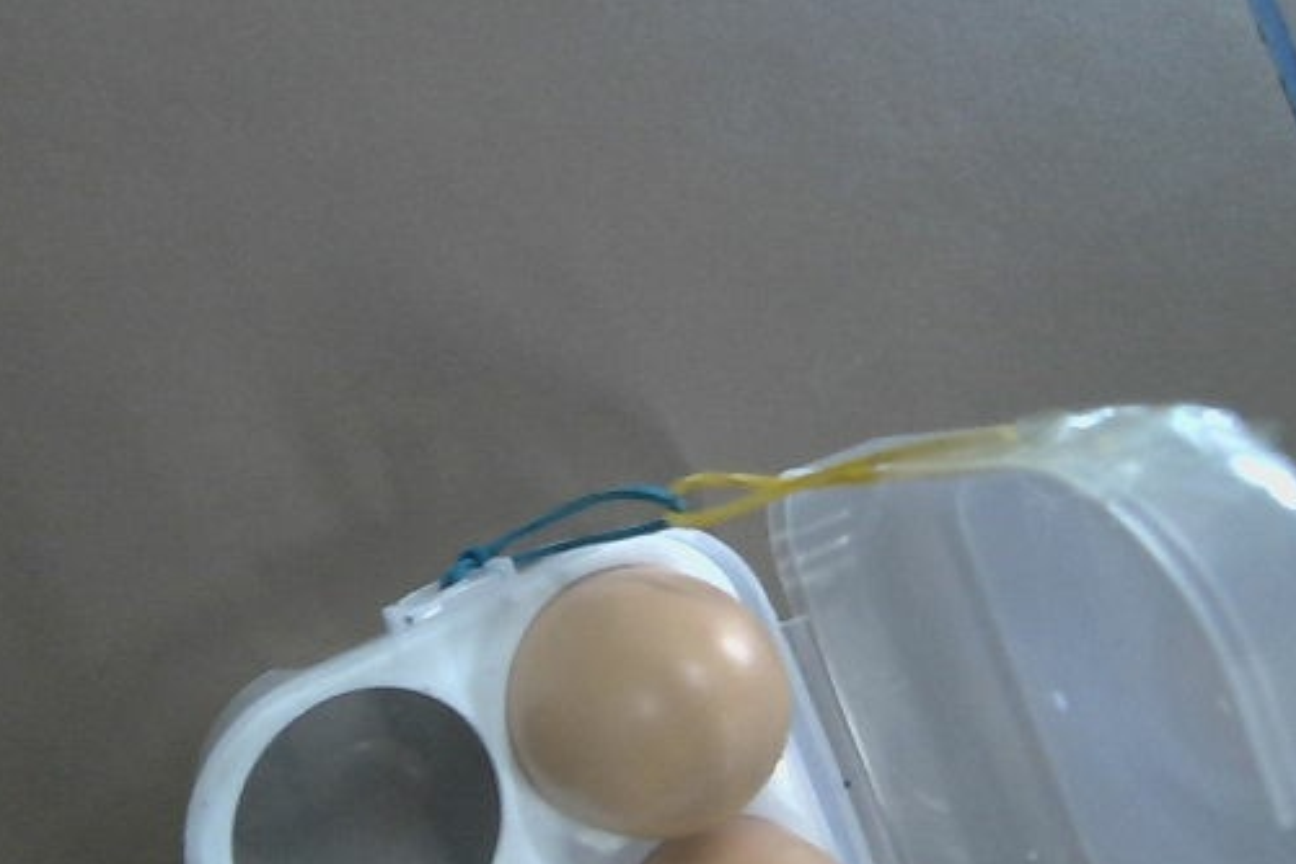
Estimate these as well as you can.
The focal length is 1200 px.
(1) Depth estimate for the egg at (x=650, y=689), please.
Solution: From where the picture was taken, the egg at (x=650, y=689) is about 18 centimetres away.
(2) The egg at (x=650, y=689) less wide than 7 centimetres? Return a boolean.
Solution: True
